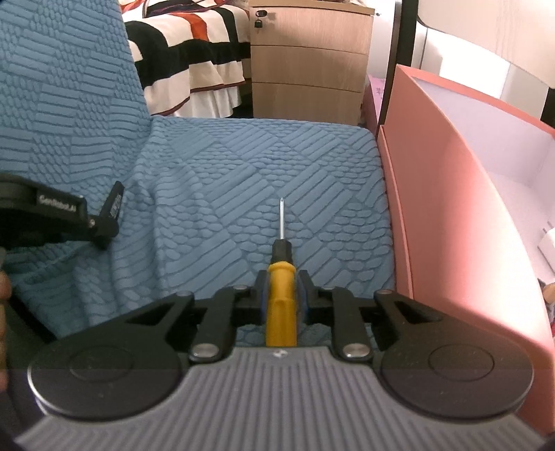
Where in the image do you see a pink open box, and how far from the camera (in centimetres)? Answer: <451, 215>, 12 cm
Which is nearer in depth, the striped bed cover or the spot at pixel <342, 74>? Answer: The striped bed cover.
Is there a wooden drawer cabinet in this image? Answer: Yes.
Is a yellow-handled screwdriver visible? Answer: Yes.
